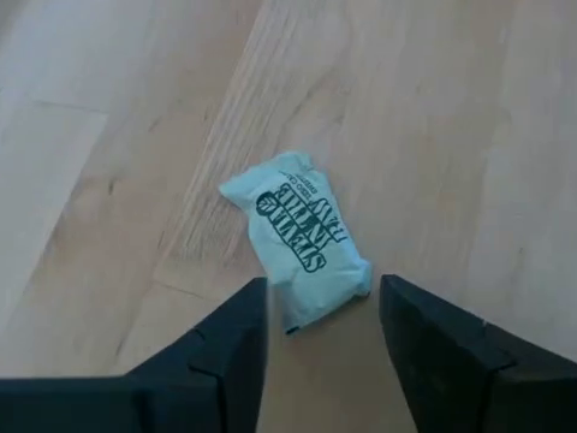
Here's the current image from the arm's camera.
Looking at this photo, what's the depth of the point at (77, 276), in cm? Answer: 13.2 cm
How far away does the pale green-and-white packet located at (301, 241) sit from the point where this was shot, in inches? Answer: 4.4 in
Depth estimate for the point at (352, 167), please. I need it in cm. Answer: 12.3 cm
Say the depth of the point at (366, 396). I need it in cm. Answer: 10.1 cm
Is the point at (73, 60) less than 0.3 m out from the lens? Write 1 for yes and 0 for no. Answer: 1
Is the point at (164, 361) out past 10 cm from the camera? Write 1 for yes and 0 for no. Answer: 0
